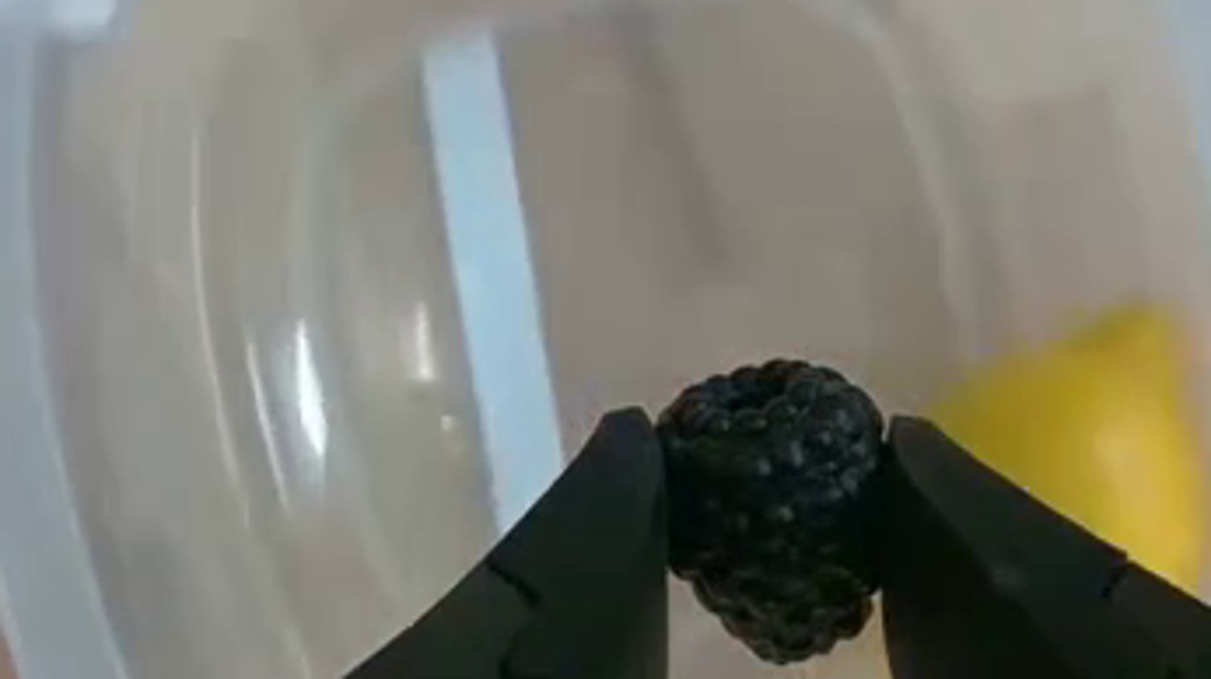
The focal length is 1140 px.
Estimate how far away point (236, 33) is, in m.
0.19
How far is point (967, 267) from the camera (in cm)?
19.0
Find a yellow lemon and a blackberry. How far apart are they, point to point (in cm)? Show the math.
Yellow lemon: pixel (1069, 414), depth ≈ 14.8 cm
Blackberry: pixel (775, 439), depth ≈ 9.6 cm
Gap in the image plane ≈ 4.3 cm
Depth gap = 14.8 - 9.6 = 5.2 cm
Straight-line distance = √(gap in the image plane² + depth gap²) = √(4.3² + 5.2²) = 6.7 cm
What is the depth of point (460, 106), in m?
0.19
